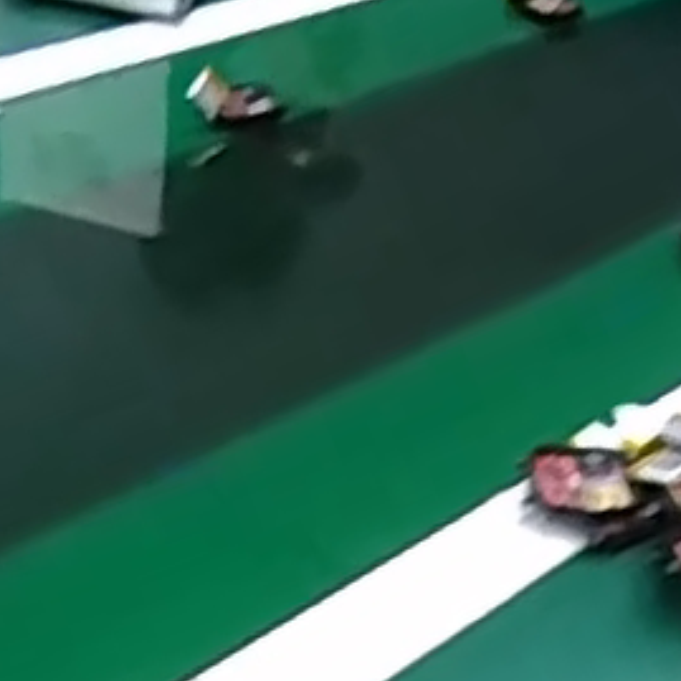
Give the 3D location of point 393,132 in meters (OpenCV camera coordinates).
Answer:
(0.051, -0.202, 1.491)

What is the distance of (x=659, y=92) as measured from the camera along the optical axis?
5.219 feet

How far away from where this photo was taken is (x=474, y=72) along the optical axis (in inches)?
59.21

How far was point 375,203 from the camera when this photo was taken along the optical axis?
1525 mm

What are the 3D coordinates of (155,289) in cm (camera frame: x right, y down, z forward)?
(-17.8, -4.9, 145.6)

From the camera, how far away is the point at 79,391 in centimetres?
142.4

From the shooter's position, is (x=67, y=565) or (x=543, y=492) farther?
(x=67, y=565)

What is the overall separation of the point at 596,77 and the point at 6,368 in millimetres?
666

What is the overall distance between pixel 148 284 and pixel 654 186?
1.833 feet

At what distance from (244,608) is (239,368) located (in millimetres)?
690

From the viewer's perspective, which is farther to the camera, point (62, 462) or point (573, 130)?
point (573, 130)

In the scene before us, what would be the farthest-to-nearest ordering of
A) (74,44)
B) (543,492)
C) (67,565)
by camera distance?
(74,44)
(67,565)
(543,492)

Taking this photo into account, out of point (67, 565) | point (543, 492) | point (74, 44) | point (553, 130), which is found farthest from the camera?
point (553, 130)

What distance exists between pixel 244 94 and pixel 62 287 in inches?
21.55

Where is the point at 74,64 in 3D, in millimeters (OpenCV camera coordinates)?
(-173, -179, 982)

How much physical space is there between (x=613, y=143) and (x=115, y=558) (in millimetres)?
943

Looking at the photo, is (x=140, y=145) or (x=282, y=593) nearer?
(x=282, y=593)

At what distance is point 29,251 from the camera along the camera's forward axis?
1371 millimetres

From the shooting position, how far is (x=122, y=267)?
1431 millimetres

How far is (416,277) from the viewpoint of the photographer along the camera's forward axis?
1.575 metres

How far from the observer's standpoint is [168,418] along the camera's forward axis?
1483 mm

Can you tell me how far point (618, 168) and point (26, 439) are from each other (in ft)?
2.238

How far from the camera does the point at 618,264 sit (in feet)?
2.782
